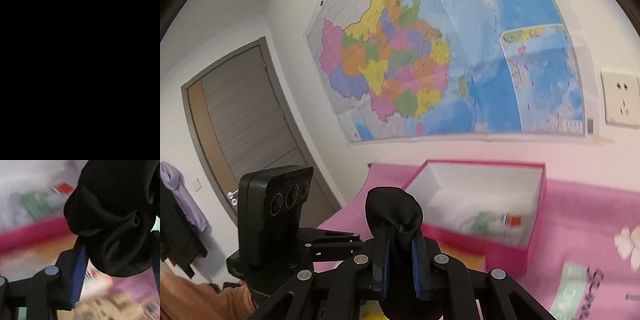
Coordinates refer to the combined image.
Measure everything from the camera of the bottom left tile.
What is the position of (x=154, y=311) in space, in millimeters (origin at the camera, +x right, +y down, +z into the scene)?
(99, 110, 236)

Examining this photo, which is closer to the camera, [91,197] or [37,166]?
[91,197]

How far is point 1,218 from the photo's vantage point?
0.298m

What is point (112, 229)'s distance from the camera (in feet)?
0.316

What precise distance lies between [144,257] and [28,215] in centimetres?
22.4

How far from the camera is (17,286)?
7.9 cm

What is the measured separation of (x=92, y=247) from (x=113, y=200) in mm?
38

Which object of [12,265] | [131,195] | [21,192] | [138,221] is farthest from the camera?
[21,192]

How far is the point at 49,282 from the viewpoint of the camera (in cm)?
7.9

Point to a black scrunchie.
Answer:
[141,200]

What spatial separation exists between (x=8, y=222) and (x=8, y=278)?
120 millimetres

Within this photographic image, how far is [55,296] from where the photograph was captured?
0.252ft

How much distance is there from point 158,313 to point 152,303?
1.9 centimetres

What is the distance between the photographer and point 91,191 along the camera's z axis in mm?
86

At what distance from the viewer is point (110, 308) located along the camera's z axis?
0.224 metres

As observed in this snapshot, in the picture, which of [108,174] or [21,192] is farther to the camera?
[21,192]

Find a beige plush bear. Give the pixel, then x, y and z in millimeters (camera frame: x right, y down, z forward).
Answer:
[96,318], at (16, 100, 213)

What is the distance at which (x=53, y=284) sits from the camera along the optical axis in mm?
80

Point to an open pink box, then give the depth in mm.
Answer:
[8, 194], 318 mm

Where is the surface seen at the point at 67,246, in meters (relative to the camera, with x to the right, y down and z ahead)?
(-0.016, 0.008, 0.240)
